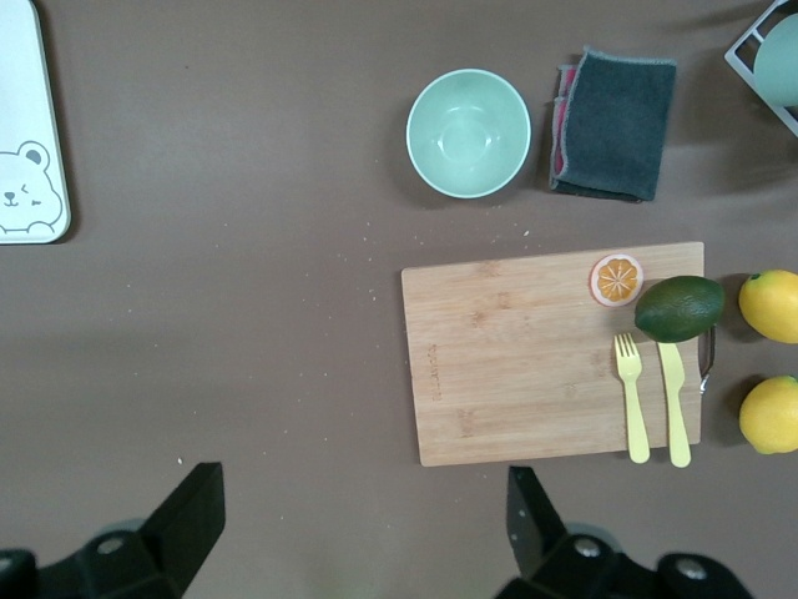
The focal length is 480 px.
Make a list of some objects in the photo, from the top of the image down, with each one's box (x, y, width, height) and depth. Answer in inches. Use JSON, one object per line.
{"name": "white bear tray", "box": [0, 0, 70, 243], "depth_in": 21.3}
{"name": "dark teal cloth", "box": [551, 49, 125, 152], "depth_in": 19.5}
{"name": "mint green bowl", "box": [406, 69, 125, 129], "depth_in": 19.7}
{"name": "wooden cutting board", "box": [401, 242, 302, 223], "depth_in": 21.5}
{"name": "orange slice", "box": [590, 253, 53, 54], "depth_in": 20.5}
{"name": "yellow lemon", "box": [738, 270, 60, 73], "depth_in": 19.5}
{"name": "green avocado", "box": [635, 276, 89, 67], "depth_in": 18.7}
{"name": "yellow fork", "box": [615, 333, 35, 130], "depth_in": 20.9}
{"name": "yellow knife", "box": [657, 343, 34, 125], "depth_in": 21.3}

